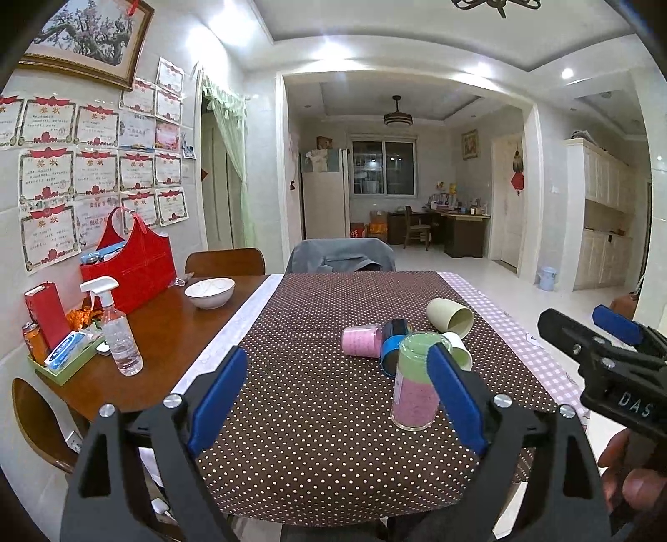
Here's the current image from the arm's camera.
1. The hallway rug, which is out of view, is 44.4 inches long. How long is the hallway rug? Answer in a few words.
44.4 inches
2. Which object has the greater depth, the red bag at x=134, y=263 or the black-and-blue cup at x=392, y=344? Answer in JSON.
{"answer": "red bag"}
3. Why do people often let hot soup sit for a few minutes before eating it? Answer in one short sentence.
They let it cool so it won't burn their mouths.
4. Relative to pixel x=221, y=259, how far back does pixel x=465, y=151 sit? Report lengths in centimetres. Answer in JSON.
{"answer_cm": 311.0}
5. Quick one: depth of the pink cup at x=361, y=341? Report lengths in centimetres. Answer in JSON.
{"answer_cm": 46.1}
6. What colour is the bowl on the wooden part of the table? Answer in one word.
White
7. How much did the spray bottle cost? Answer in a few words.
Can't tell from the photo.
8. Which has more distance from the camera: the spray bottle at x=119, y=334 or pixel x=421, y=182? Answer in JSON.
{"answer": "pixel x=421, y=182"}
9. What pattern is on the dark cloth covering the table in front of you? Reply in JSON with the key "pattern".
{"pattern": "polka dots"}
